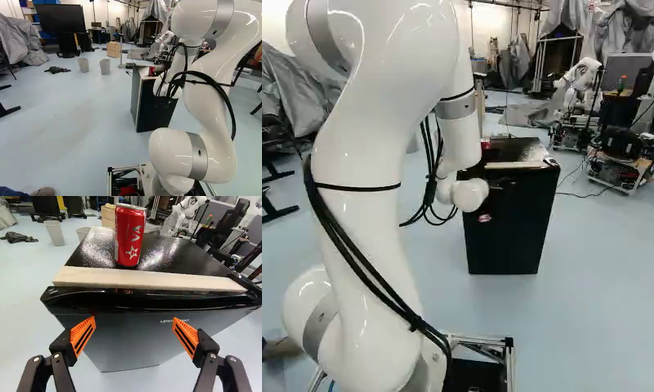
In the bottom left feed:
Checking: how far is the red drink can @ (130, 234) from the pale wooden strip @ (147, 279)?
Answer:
0.09 m
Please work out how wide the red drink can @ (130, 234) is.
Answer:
0.05 m
